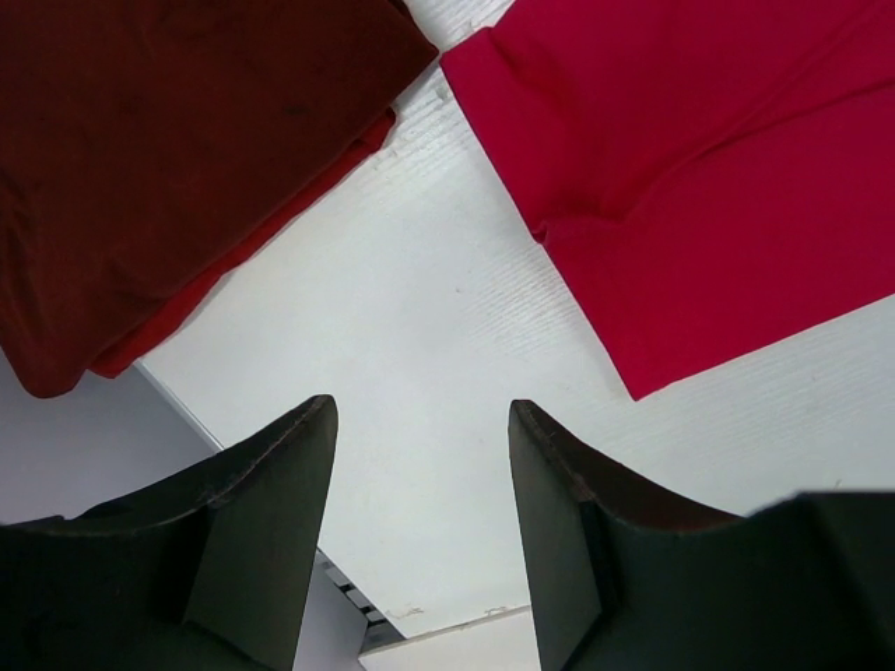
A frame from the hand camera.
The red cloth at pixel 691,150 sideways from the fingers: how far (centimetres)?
right 11.9
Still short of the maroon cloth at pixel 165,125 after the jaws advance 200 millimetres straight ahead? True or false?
false
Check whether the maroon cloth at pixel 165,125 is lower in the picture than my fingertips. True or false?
false
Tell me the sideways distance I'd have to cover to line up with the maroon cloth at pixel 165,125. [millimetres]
left 121
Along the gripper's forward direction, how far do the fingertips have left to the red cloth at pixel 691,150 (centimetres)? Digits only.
14.5
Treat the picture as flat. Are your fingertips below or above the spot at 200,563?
above
